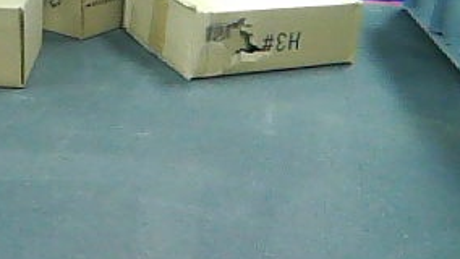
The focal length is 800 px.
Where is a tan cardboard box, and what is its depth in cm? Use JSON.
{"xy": [238, 18], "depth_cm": 96.1}
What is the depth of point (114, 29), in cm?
113.6
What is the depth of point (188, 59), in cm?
96.6
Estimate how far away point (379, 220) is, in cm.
67.8
